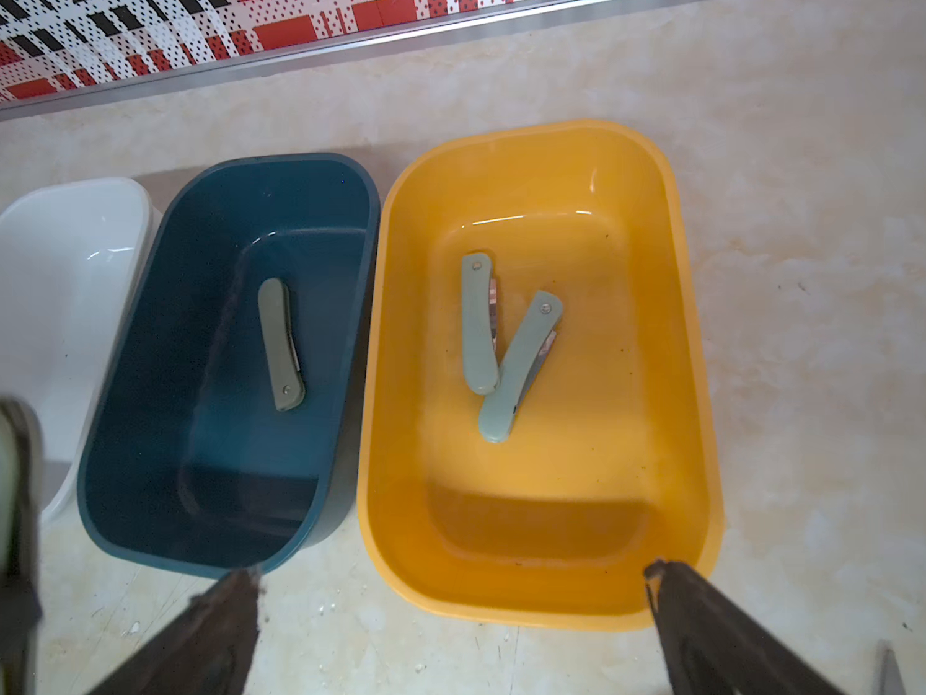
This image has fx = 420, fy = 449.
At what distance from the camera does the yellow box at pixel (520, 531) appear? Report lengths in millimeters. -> 247mm
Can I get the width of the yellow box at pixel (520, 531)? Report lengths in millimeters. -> 166mm
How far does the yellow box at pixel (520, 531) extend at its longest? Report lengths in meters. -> 0.247m
